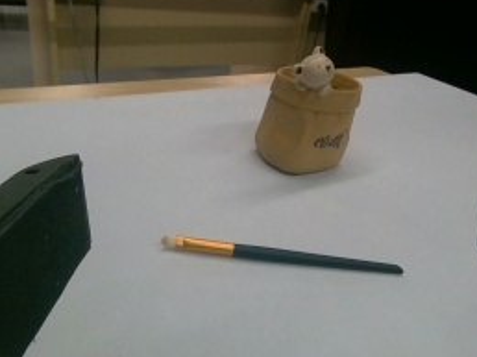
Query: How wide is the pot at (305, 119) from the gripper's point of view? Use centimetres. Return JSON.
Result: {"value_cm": 7.2}
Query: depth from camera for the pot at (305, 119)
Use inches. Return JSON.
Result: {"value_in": 12.7}
